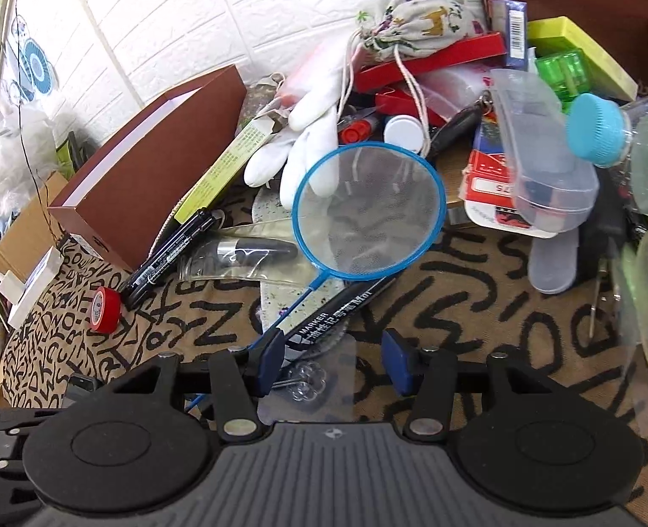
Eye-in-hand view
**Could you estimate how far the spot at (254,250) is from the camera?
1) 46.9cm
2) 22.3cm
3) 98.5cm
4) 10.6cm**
2

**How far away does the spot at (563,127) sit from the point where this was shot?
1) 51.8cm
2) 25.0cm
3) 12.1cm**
3

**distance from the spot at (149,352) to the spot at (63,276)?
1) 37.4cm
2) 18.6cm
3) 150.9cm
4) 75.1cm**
1

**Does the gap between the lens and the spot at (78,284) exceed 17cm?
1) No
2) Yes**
2

